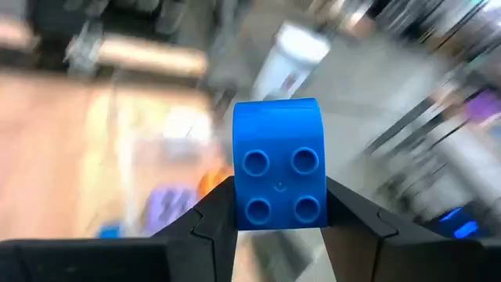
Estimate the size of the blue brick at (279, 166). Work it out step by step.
Real size: about 4.5 cm
Edge pixels: (277, 100), (281, 229)
Size in the image = sqrt((281 - 277)^2 + (229 - 100)^2) = 129 px
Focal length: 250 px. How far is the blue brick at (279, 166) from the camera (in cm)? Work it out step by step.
Distance from the camera = focal length * real size / size in the image = 250 * 4.5 / 129 = 8.7 cm
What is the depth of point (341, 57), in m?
4.272
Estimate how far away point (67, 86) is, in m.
0.577
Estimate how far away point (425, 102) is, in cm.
223.0
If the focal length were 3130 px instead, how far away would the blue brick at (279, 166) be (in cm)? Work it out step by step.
Distance from the camera = focal length * real size / size in the image = 3130 * 4.5 / 129 = 109.2 cm
